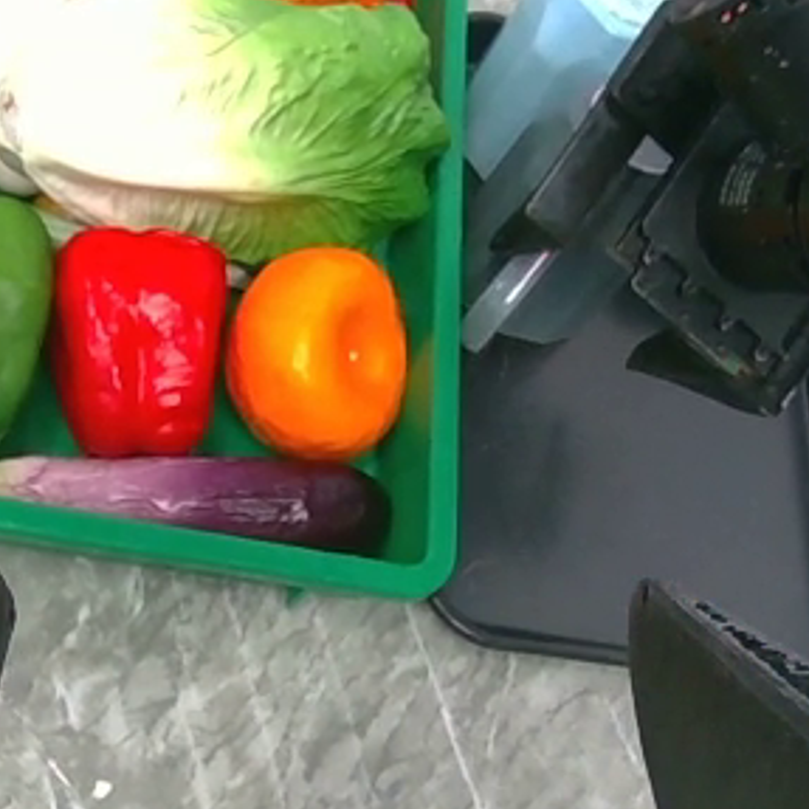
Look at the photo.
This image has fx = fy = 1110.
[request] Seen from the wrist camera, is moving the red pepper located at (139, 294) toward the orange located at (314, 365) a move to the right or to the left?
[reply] Right.
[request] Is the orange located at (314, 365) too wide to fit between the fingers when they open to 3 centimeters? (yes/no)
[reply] Yes.
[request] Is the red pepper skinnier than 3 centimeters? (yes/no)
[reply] No.
